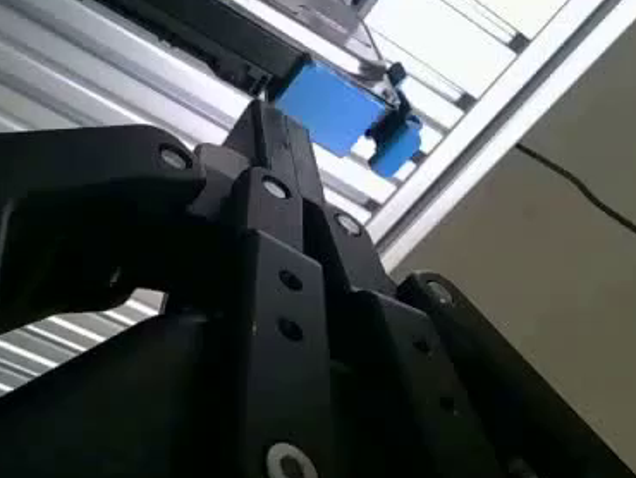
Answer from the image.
<question>Find the depth of pixel x=55, y=416.</question>
<answer>6.6 centimetres</answer>
<question>From where this photo was taken, how far away is pixel x=172, y=7?</question>
<answer>16.8 centimetres</answer>
<question>Please estimate how far pixel x=519, y=100 lies from pixel x=459, y=306.</question>
<answer>27.9 centimetres</answer>
<question>From the camera's viewpoint, is pixel x=621, y=334 closer in than pixel x=485, y=64? True or false?</question>
<answer>false</answer>
<question>Looking at this photo, what's the depth of pixel x=382, y=229?</question>
<answer>41.4 centimetres</answer>
<question>How far from the camera would you say pixel x=519, y=100 is?</question>
<answer>36.9 centimetres</answer>
